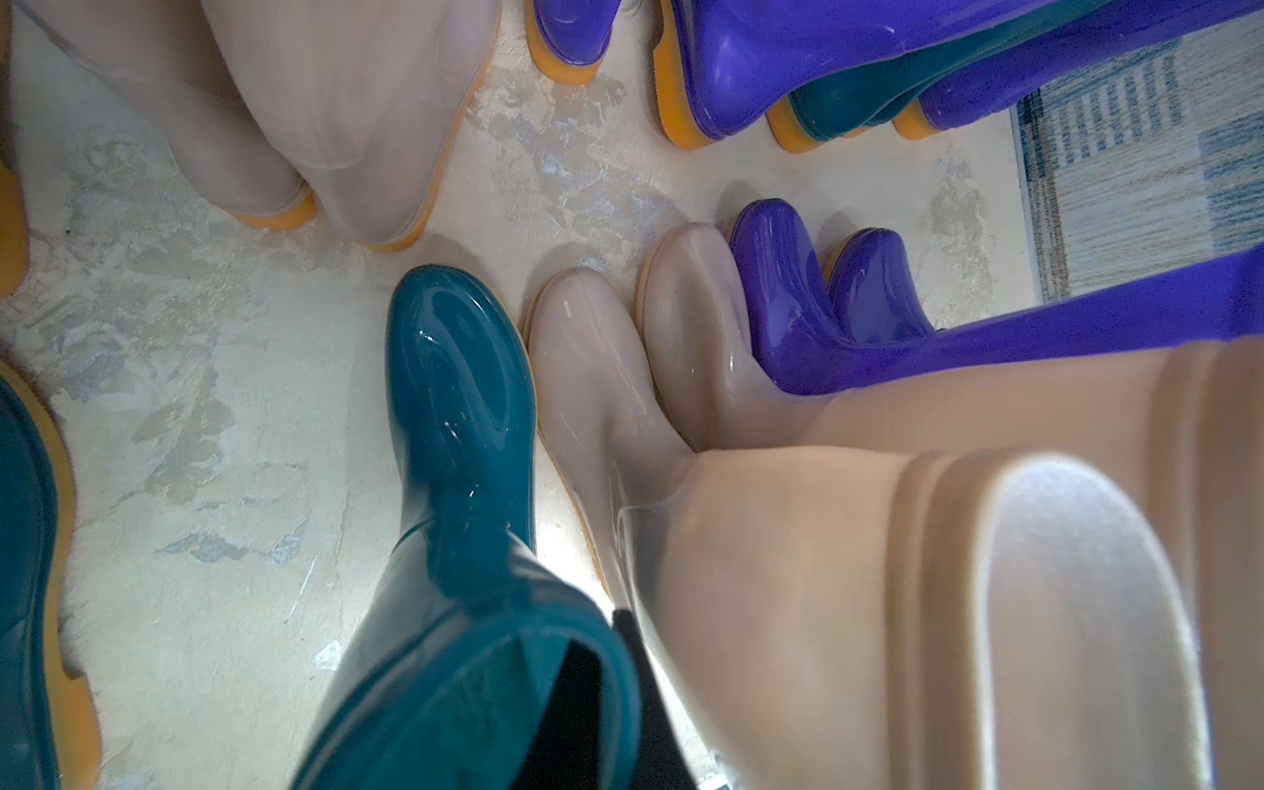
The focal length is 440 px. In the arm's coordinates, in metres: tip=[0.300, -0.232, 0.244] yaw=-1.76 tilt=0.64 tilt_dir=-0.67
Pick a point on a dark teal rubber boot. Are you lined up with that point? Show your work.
Dark teal rubber boot: at (451, 409)
Where the gripper would land if lowered vertically: (514, 502)
Offset right in the picture: about -0.036 m
Offset up in the picture: about 0.050 m
Picture right, in the arm's axes = (cos(yaw), sin(yaw)) = (cos(-1.76), sin(-1.76)) = (-0.188, -0.982)
Picture up, in the arm's axes = (-sin(yaw), cos(yaw)) = (0.982, -0.188)
Move = offset right * picture right + offset up * picture up = -0.036 * (-0.188, -0.982) + 0.050 * (0.982, -0.188) = (0.056, 0.026) m
Target = tip + move = (0.300, -0.232) + (0.056, 0.026) = (0.356, -0.206) m
Distance to move = sqrt(0.056^2 + 0.026^2) = 0.062 m
Lined up (within 0.02 m)? 0.062 >= 0.02, so no
